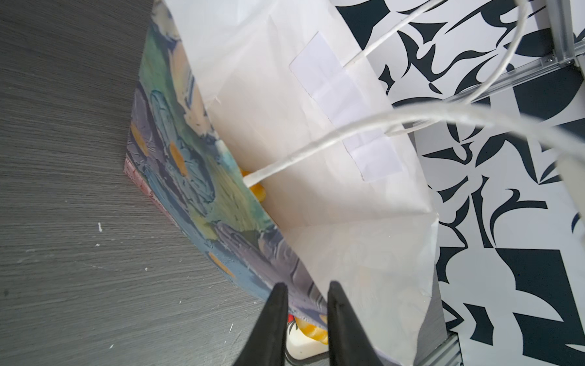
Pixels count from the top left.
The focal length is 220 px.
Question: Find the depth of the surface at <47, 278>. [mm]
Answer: The camera sees the surface at <47, 278> at a depth of 239 millimeters.

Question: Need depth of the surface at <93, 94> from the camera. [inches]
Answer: Relative to the camera, the surface at <93, 94> sits at a depth of 11.0 inches.

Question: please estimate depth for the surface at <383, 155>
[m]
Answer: Looking through the camera, the surface at <383, 155> is about 0.196 meters away.

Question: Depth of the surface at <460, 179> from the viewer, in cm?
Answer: The distance between the lens and the surface at <460, 179> is 73.4 centimeters.

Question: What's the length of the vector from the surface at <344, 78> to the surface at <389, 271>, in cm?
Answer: The distance separating the surface at <344, 78> and the surface at <389, 271> is roughly 15.0 centimeters.

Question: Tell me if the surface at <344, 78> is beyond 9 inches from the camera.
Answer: no

